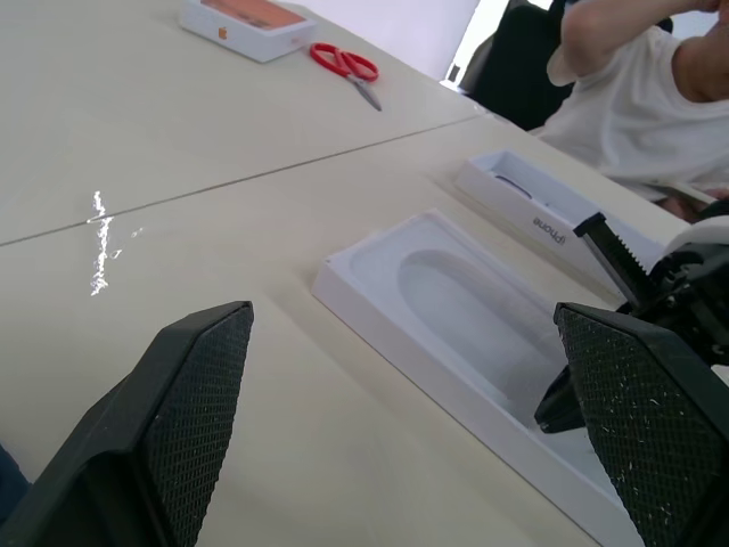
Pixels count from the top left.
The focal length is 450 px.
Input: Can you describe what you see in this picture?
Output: Your black gripper fingers are over a pale table with white boxes, one of them labelled iPhone, and a pair of red-handled scissors, while a person in a white top sits at the far side.
Input: Which would the camera see as farther away: the surface at x=533, y=278 or the white shirt at pixel x=615, y=68?
Output: The white shirt at pixel x=615, y=68 is the more distant one.
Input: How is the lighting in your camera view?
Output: Bright, with glare on the table
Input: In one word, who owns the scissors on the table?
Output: Unknown
Input: Estimate the camera's range to the surface at x=507, y=255. (Unit: centimetres) Round it.
Output: It's 33 cm away.
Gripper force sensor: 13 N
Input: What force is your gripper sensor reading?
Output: 13 N
